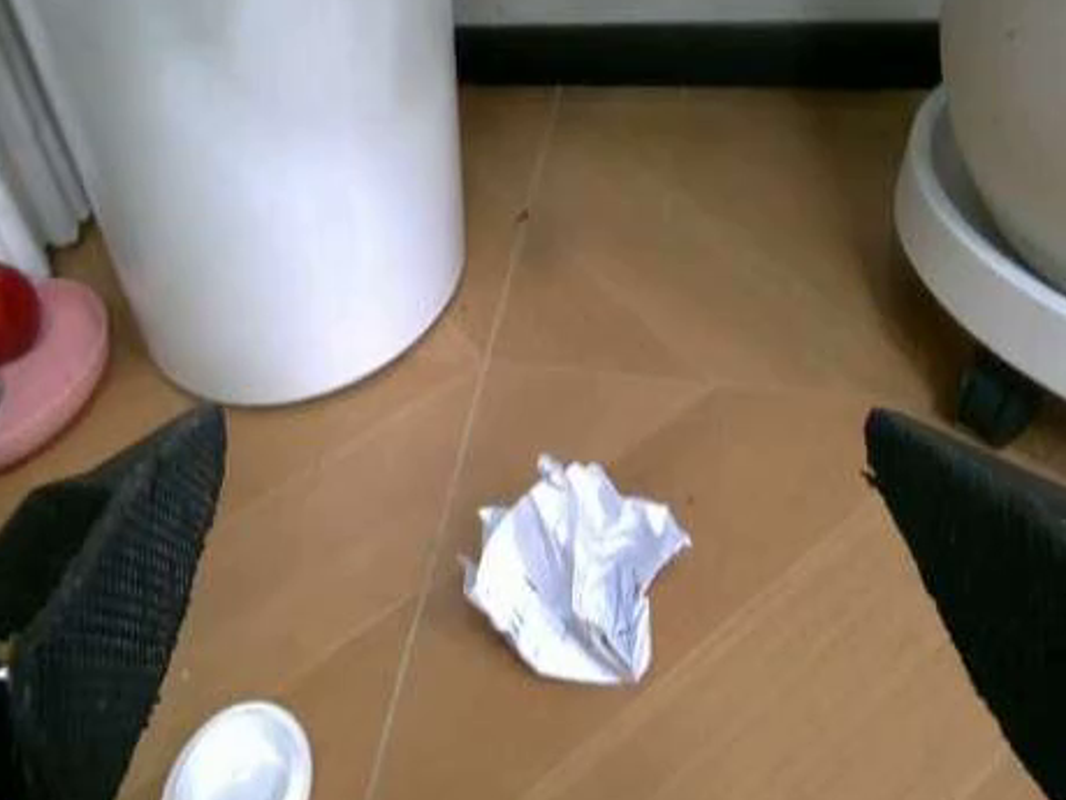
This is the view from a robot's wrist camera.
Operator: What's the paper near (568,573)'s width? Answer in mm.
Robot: 115mm
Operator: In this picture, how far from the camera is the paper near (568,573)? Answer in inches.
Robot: 19.4in
